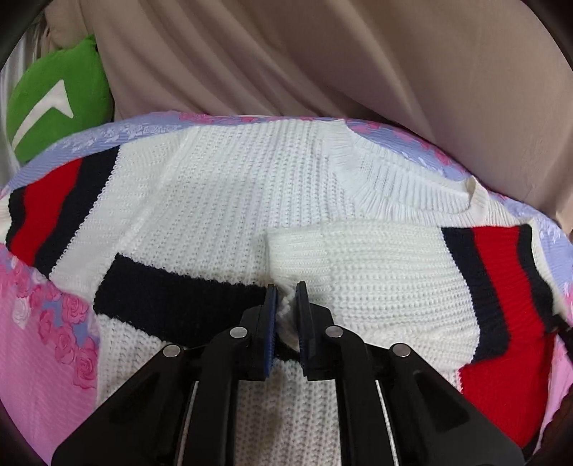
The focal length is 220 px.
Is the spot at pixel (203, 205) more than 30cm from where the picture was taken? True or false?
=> false
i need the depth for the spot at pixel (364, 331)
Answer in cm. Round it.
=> 11cm
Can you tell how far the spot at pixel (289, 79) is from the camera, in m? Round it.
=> 0.25m
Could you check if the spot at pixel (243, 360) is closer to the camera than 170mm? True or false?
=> true
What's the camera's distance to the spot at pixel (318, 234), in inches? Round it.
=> 6in
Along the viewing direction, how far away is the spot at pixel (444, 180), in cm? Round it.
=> 22cm
